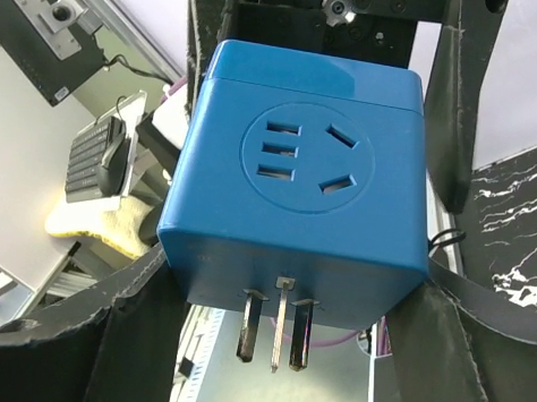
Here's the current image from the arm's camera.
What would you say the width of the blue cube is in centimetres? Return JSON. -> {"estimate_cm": 5.5}
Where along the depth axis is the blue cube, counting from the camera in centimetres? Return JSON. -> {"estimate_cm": 9.8}
